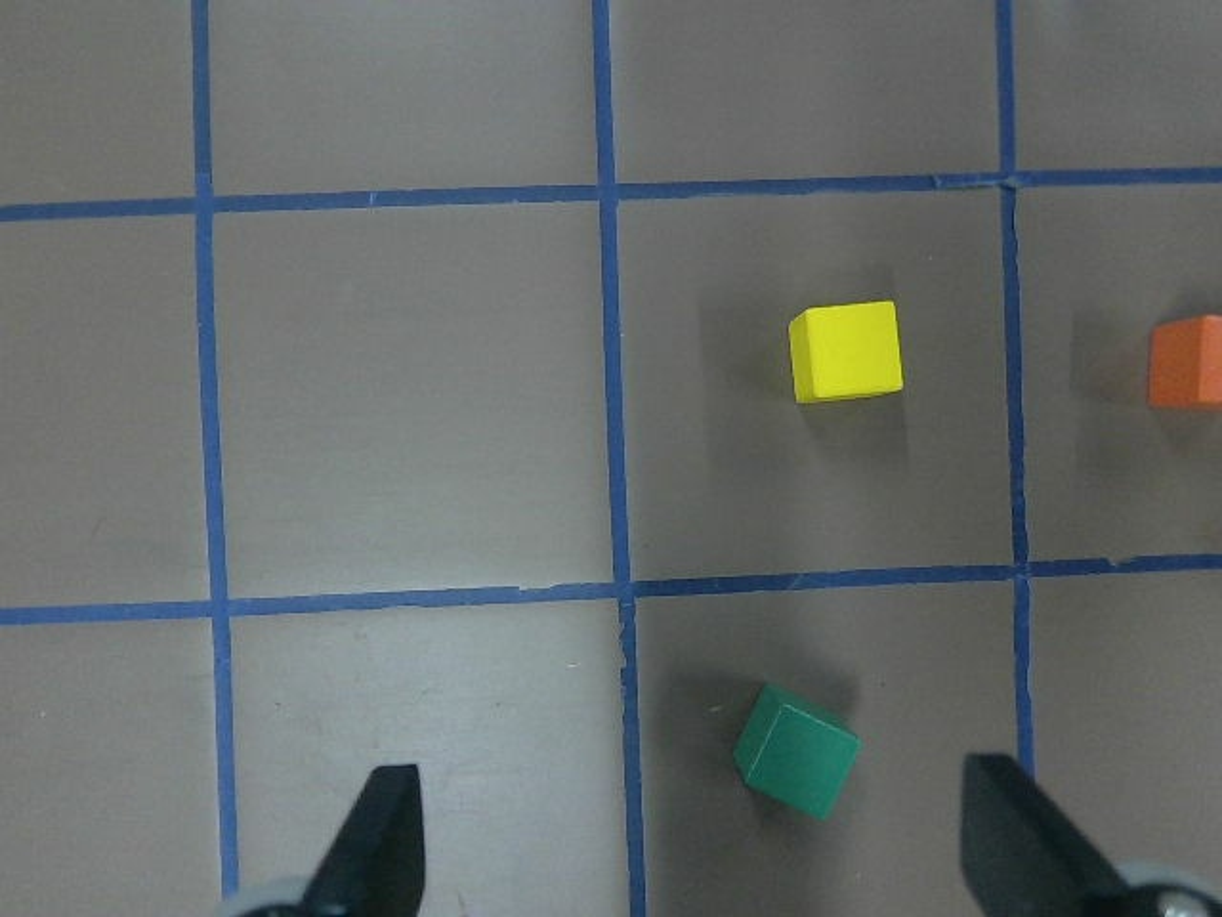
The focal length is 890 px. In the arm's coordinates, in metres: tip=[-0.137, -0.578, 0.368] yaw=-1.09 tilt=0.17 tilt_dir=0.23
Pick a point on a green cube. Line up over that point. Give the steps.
Green cube: at (795, 749)
Going straight down, the gripper lands at: (617, 589)
Error right in the image ~ 0.094 m
Error up in the image ~ -0.084 m
Image right, in the arm's axes = (cos(yaw), sin(yaw)) = (cos(-1.09), sin(-1.09)) = (0.462, -0.887)
Image up, in the arm's axes = (-sin(yaw), cos(yaw)) = (0.887, 0.462)
Move = error right * image right + error up * image up = 0.094 * (0.462, -0.887) + (-0.084) * (0.887, 0.462) = (-0.031, -0.122) m
New position = tip + move = (-0.137, -0.578) + (-0.031, -0.122) = (-0.168, -0.700) m
Distance to move = sqrt((-0.031)**2 + (-0.122)**2) = 0.126 m
Lined up already (within 0.02 m)? 0.126 >= 0.02, so no
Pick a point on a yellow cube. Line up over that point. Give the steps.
Yellow cube: at (842, 344)
Going straight down, the gripper lands at: (617, 589)
Error right in the image ~ 0.124 m
Error up in the image ~ 0.136 m
Image right, in the arm's axes = (cos(yaw), sin(yaw)) = (cos(-1.09), sin(-1.09)) = (0.462, -0.887)
Image up, in the arm's axes = (-sin(yaw), cos(yaw)) = (0.887, 0.462)
Move = error right * image right + error up * image up = 0.124 * (0.462, -0.887) + 0.136 * (0.887, 0.462) = (0.178, -0.047) m
New position = tip + move = (-0.137, -0.578) + (0.178, -0.047) = (0.041, -0.625) m
Distance to move = sqrt(0.178**2 + (-0.047)**2) = 0.184 m
Lined up already (within 0.02 m)? 0.184 >= 0.02, so no
